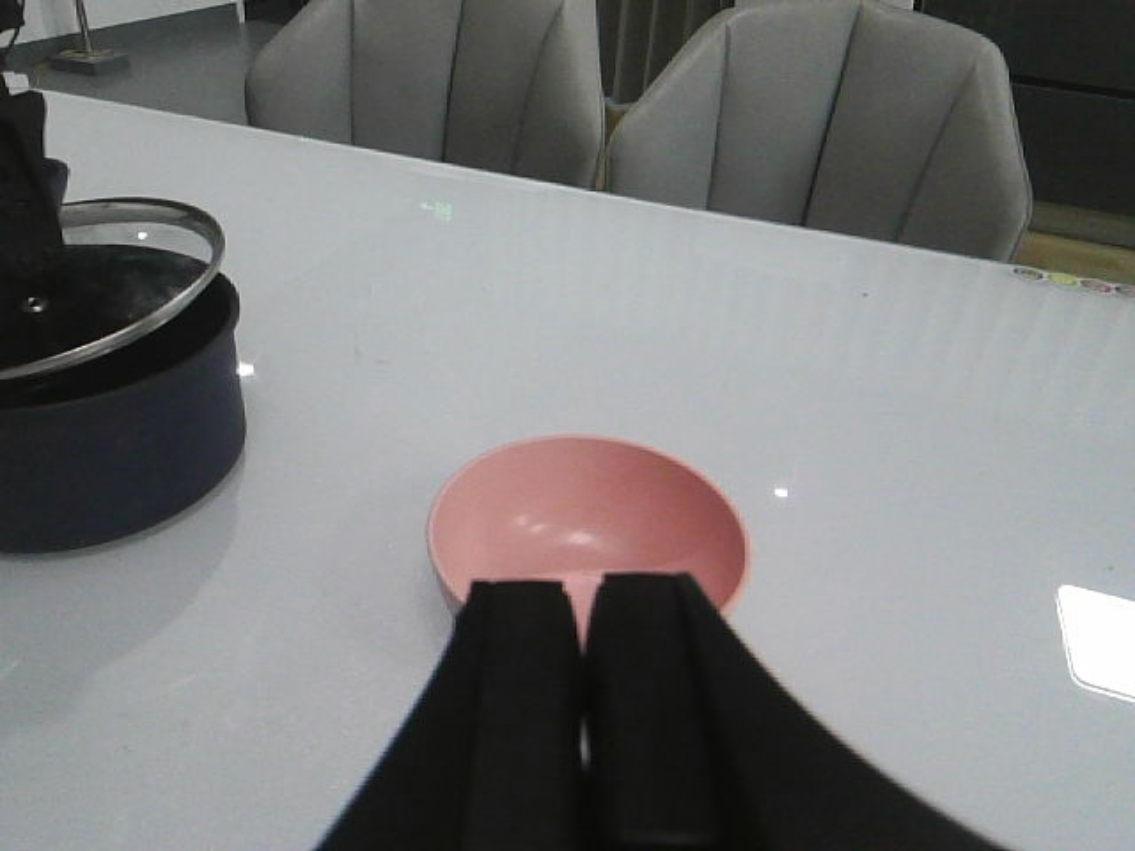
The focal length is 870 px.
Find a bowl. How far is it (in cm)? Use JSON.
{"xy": [570, 509], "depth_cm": 42.5}
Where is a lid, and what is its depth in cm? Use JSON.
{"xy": [139, 257], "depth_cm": 45.2}
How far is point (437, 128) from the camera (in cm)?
120.6
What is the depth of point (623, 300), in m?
0.685
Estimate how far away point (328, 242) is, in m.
0.739
